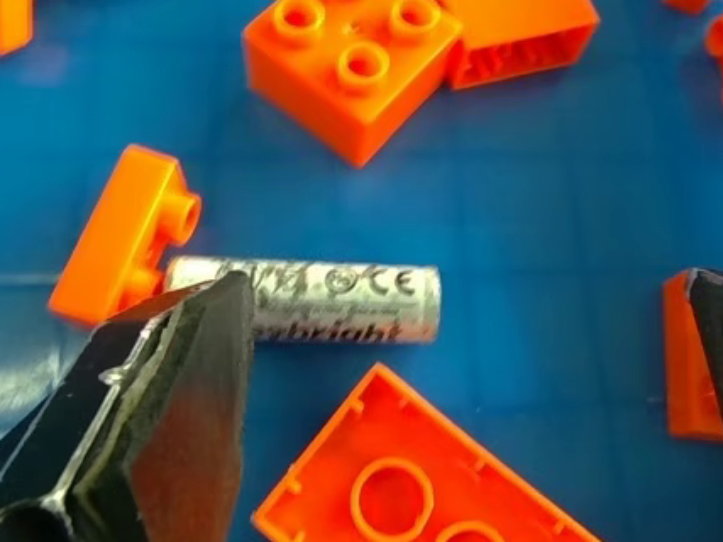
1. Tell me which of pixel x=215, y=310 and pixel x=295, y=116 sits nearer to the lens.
Closer: pixel x=215, y=310
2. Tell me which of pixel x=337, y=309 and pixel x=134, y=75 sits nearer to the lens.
Closer: pixel x=337, y=309
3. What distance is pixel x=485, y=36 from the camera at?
Estimated at 5.2 inches.
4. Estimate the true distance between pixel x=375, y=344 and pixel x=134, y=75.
approx 3.0 inches
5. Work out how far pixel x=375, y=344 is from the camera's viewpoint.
Close to 5.0 inches.
